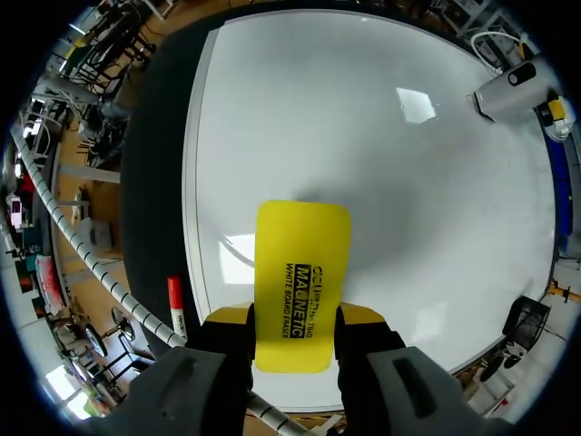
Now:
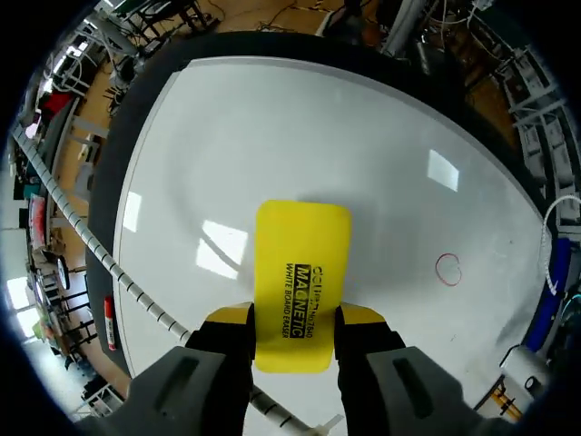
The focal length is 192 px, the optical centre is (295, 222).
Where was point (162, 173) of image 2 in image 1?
[251, 74]
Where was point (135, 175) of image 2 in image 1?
[209, 91]
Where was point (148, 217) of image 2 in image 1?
[245, 109]
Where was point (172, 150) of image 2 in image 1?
[254, 59]
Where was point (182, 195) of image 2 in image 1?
[287, 78]
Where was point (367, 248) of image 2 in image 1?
[429, 89]
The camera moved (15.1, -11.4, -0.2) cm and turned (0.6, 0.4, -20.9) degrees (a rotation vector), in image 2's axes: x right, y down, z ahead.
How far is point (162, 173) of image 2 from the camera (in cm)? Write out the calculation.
Same point in image 1: (251, 74)
Lens distortion: too large to triangulate
Depth by eye ≈ 16.1 cm
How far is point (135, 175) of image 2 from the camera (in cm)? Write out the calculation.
Same point in image 1: (209, 91)
Lens distortion: too large to triangulate
Depth by eye ≈ 16.3 cm
